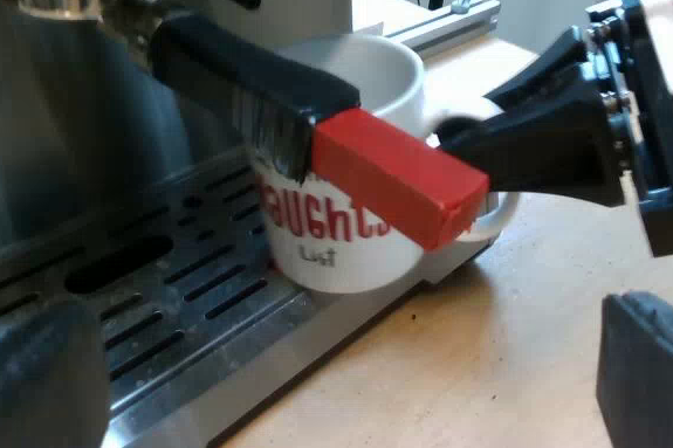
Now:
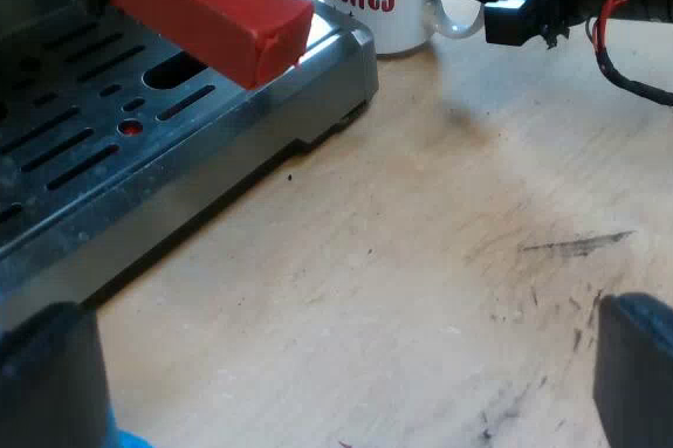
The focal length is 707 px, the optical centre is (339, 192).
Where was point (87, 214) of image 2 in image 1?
[238, 344]
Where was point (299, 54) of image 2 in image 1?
[472, 220]
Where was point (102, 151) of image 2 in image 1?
[253, 285]
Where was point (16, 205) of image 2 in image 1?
[179, 332]
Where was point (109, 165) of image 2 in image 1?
[259, 299]
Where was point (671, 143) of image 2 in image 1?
out of view
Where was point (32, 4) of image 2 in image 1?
[197, 151]
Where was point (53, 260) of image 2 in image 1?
[208, 385]
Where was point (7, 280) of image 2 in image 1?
[168, 401]
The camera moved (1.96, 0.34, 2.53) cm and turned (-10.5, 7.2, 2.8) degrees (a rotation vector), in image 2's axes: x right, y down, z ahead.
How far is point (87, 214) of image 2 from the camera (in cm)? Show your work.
Match in image 1: (238, 344)
Lens distortion: small
Without the rotation = (238, 344) rotated by (10.5, -7.2, -2.8) degrees = (153, 221)
Parallax in x = 153 − 87 = 66 px
Pixels from centre = 153 − 339 = -186 px
Depth = (focal length × move right − pixels from centre × move ahead) ÷ parallax = (707 × 1.96 − (-186) × 2.53) ÷ 66 = (1385.72 − (-470.58)) ÷ 66 = 1856.3 ÷ 66 = 28.1 cm
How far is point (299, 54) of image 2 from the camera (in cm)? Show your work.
Match in image 1: (472, 220)
Lens distortion: small
Without the rotation = (472, 220) rotated by (10.5, -7.2, -2.8) degrees = (380, 86)
Parallax in x = 380 − 299 = 81 px
Pixels from centre = 380 − 339 = 41 px
Depth = (focal length × move right − pixels from centre × move ahead) ÷ parallax = (707 × 1.96 − 41 × 2.53) ÷ 81 = (1385.72 − 103.73) ÷ 81 = 1281.99 ÷ 81 = 15.8 cm
